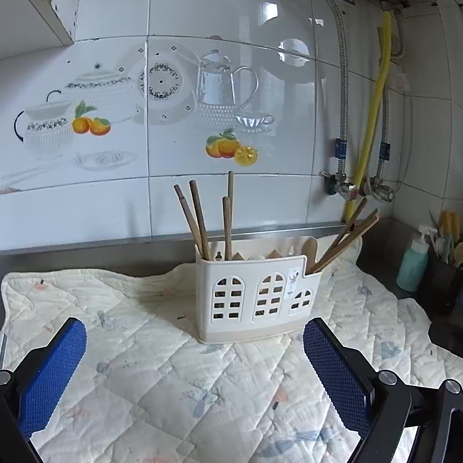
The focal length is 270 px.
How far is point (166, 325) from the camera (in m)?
0.43
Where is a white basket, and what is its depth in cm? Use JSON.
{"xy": [249, 300], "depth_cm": 36.7}
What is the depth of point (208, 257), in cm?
33.7
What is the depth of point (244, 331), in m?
0.39
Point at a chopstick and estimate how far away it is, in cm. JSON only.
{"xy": [198, 240], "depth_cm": 32.3}
